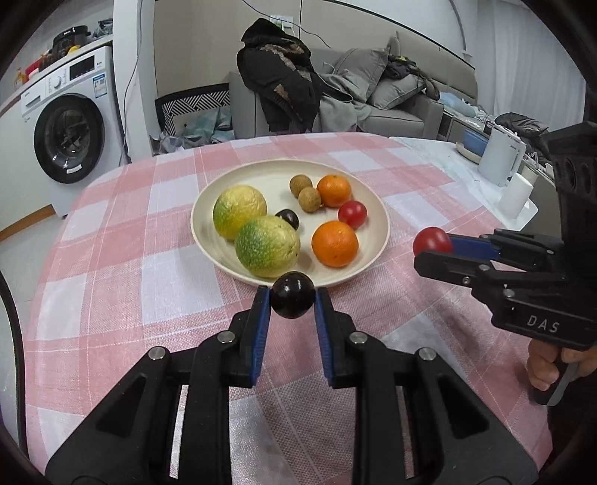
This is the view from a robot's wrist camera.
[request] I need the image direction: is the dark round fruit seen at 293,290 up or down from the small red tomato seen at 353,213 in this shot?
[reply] Down.
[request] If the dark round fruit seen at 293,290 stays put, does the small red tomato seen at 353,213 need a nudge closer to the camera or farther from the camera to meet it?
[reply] Closer.
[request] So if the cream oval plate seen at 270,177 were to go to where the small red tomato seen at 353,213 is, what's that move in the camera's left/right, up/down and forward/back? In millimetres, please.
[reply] Right by 88 mm, down by 52 mm, back by 70 mm.
